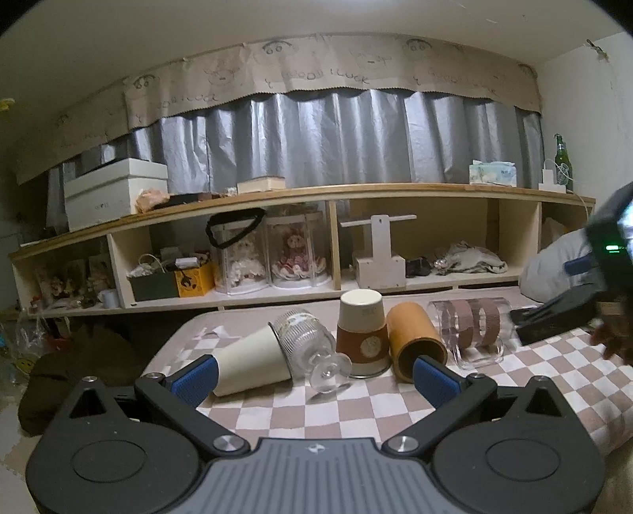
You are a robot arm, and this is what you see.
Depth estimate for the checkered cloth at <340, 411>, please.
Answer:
Roughly 0.325 meters.
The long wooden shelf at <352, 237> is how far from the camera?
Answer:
0.927 meters.
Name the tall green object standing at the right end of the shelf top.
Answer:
A glass bottle
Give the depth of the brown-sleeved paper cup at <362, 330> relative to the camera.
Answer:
Somewhere near 0.372 meters.
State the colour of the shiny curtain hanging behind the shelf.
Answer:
The shiny curtain is silver-grey.
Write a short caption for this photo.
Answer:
Cups and glasses on a checkered cloth
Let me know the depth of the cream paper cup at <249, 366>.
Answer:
It's about 0.352 meters away.
